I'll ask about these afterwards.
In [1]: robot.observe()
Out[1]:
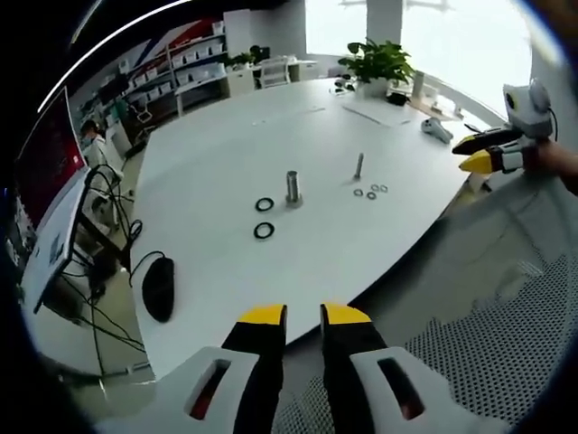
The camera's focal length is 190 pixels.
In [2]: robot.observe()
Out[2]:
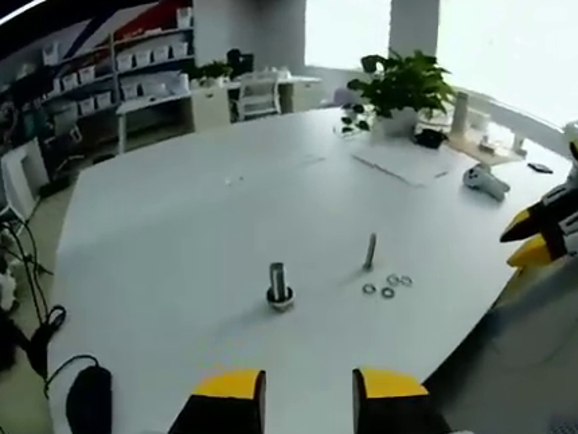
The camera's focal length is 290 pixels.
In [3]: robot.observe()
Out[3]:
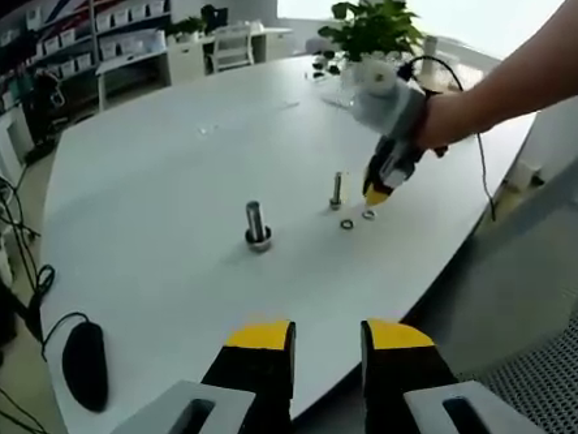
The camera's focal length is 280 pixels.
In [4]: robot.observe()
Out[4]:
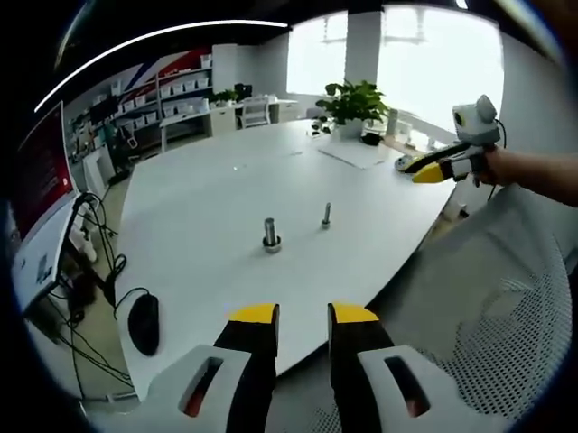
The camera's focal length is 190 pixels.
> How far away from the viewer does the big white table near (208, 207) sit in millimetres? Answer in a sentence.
Seen from the camera, the big white table near (208, 207) lies at a depth of 466 mm.
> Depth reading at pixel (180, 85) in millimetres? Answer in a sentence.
Pixel (180, 85) sits 3560 mm from the camera.
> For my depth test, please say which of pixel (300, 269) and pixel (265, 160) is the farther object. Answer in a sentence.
Of pixel (300, 269) and pixel (265, 160), the one farther from the camera is pixel (265, 160).
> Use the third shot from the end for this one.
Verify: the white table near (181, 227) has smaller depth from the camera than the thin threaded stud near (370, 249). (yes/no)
no
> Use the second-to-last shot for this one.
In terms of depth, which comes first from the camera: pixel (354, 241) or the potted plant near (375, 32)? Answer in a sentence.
Pixel (354, 241) and the potted plant near (375, 32) differ in depth, and the closer of them is pixel (354, 241).
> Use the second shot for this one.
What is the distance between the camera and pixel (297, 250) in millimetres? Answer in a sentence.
In camera coordinates, pixel (297, 250) has a depth of 466 mm.
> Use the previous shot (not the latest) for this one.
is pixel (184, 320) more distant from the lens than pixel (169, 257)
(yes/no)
no
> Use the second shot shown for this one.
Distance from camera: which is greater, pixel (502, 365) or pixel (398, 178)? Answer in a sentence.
Of pixel (502, 365) and pixel (398, 178), the one with the larger depth is pixel (398, 178).
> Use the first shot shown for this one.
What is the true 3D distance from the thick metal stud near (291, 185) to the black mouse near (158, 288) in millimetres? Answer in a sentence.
The distance from the thick metal stud near (291, 185) to the black mouse near (158, 288) is 286 mm.
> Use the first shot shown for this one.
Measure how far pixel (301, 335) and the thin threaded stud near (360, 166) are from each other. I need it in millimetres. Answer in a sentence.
A straight line from pixel (301, 335) to the thin threaded stud near (360, 166) would be 321 mm long.
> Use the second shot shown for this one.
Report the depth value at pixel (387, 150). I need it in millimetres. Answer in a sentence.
The camera sees pixel (387, 150) at a depth of 893 mm.
